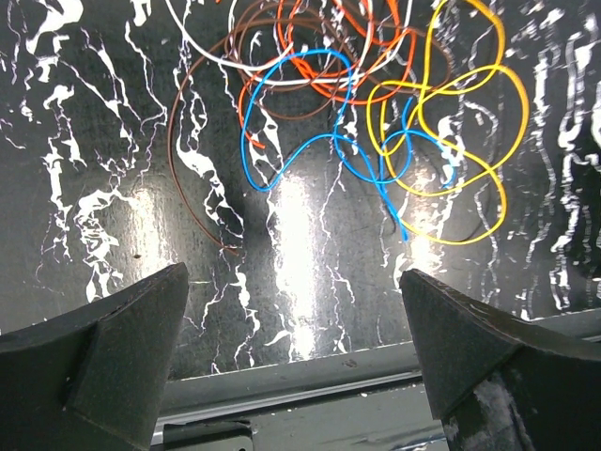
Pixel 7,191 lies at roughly 256 millimeters from the camera.
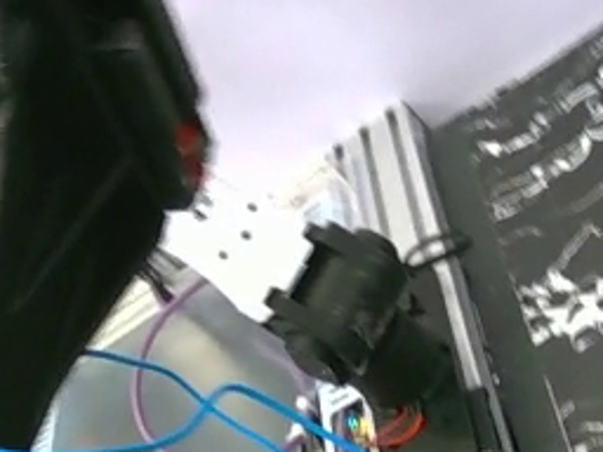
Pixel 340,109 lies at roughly 880 millimeters from the camera.
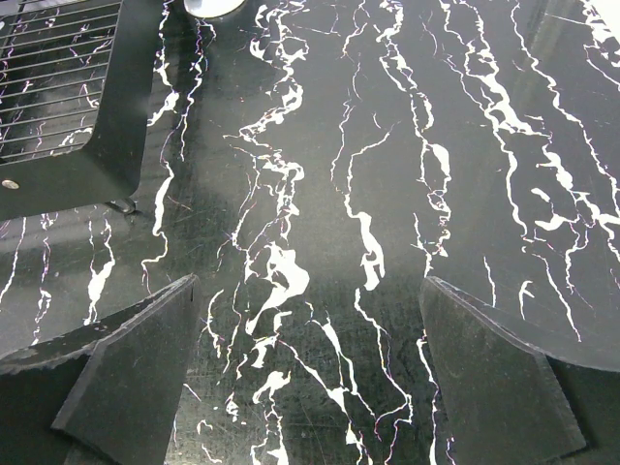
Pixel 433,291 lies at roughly 134 millimeters from the camera.
